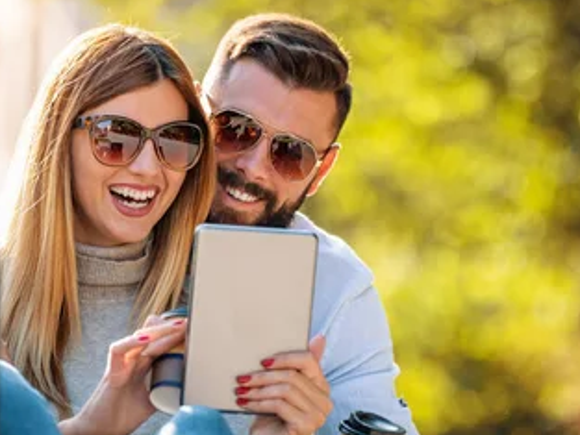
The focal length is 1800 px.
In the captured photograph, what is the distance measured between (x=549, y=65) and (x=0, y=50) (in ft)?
50.5

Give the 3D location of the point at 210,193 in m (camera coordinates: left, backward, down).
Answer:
(0.18, -4.13, -0.06)

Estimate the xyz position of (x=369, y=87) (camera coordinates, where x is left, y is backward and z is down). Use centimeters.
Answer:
(-93, -2100, -151)

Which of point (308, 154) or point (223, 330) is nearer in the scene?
point (223, 330)

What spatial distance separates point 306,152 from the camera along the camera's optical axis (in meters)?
4.61

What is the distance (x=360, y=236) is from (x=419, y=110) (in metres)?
7.63

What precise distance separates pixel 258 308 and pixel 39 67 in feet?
80.8

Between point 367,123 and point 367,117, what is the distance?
131mm

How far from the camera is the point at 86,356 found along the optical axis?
388 centimetres

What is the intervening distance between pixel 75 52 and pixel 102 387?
97 centimetres

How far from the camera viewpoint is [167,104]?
397 cm

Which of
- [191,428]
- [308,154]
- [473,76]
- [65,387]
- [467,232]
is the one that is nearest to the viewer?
[191,428]

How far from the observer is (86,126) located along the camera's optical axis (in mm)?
3929

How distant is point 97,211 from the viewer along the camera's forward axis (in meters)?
3.97

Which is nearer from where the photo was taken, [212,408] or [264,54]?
[212,408]

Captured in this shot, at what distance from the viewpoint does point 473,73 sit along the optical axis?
17926mm

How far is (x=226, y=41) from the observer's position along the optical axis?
4825 millimetres

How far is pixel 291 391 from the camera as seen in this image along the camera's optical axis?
3.15 meters

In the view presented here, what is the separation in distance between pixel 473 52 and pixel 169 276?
14507 mm

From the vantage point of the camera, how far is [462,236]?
25925 mm

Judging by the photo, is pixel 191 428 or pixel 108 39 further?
pixel 108 39

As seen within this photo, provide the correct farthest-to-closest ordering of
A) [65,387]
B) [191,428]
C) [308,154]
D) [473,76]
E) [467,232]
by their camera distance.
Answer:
[467,232], [473,76], [308,154], [65,387], [191,428]

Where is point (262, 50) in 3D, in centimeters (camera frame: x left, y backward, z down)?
(7, -467, -43)
